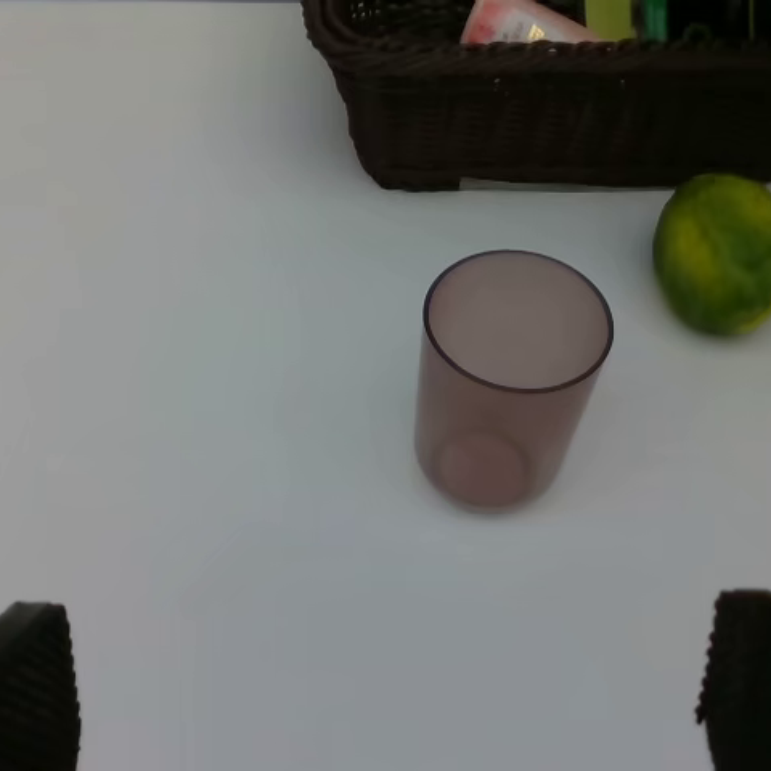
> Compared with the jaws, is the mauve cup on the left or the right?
right
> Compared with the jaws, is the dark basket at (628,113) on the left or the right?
right
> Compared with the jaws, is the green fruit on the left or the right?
right
